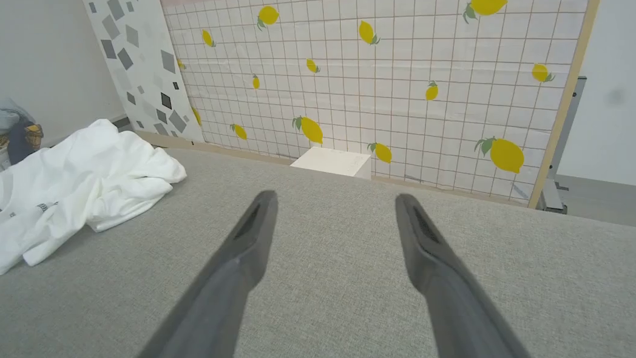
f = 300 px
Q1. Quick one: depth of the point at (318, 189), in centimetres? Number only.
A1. 41.0

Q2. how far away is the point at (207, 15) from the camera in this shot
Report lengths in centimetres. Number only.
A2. 100.0

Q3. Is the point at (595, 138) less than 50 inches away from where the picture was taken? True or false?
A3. true

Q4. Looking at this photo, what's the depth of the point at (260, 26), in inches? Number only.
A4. 36.3

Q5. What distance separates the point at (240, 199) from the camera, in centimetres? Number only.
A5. 39.9

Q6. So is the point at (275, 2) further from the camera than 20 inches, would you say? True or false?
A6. true

